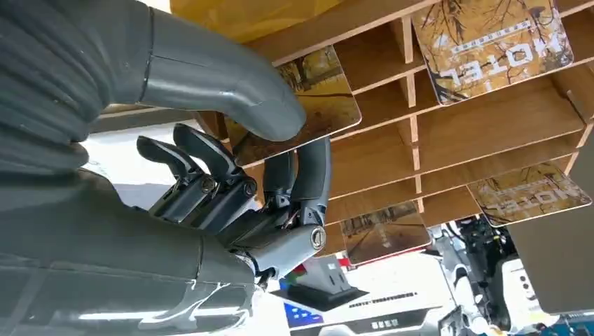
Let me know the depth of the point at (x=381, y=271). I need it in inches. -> 269.7 in.
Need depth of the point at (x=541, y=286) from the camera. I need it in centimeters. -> 26.9 cm.
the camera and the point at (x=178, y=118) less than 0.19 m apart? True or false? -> False.
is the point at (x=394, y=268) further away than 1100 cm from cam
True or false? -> False.
